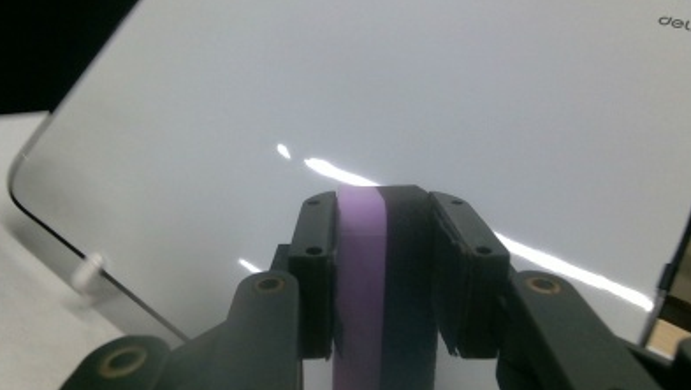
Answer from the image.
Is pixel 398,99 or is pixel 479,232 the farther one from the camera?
pixel 398,99

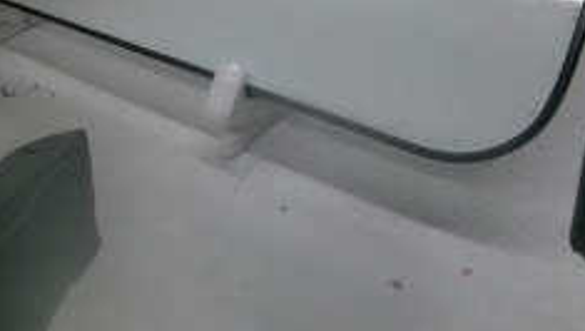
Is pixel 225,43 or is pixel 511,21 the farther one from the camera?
pixel 225,43

